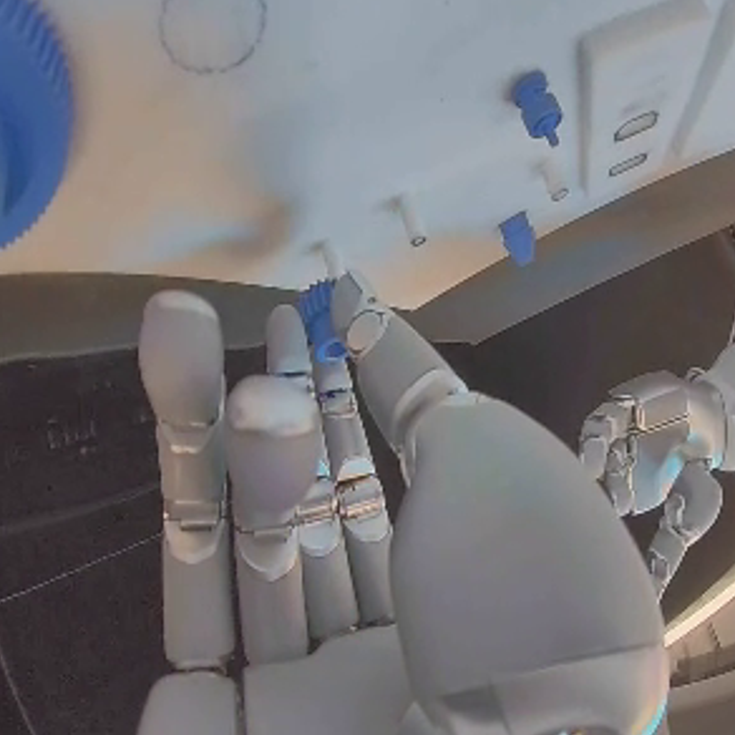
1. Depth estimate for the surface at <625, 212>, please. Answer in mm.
The surface at <625, 212> sits about 243 millimeters away.
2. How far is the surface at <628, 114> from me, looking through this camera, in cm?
10.7 centimeters, roughly.
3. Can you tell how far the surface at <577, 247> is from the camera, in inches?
Around 12.0 inches.
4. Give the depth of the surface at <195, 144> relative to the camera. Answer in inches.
Looks like 3.3 inches.
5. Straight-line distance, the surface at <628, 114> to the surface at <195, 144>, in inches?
Approximately 6.5 inches.
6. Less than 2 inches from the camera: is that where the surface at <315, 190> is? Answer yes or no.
No
